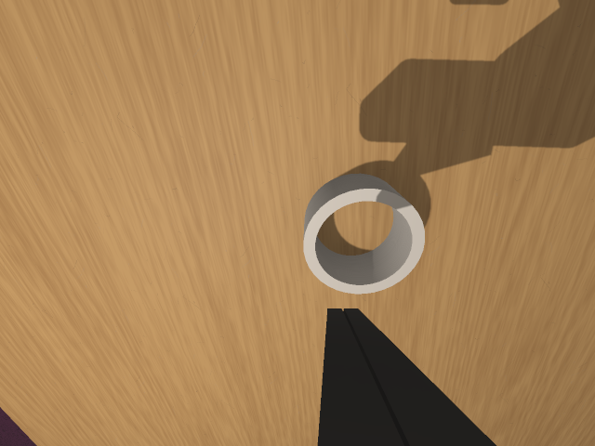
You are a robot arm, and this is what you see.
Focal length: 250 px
**Question:** ok so the spot at (482, 112) and the spot at (71, 242), which one is further away from the camera in this shot
**Answer:** the spot at (71, 242)

**Question:** ok so the spot at (11, 330) and the spot at (278, 197), which one is further away from the camera in this shot
**Answer:** the spot at (11, 330)

**Question:** ok so the spot at (318, 344) and the spot at (119, 433), which one is further away from the camera in this shot
**Answer:** the spot at (119, 433)

**Question:** From this vantage point, how far off is the spot at (116, 216)?
**Answer:** 9.9in

**Question:** I want to know how far the spot at (116, 216) is from the spot at (71, 242).
**Answer:** 2.6in

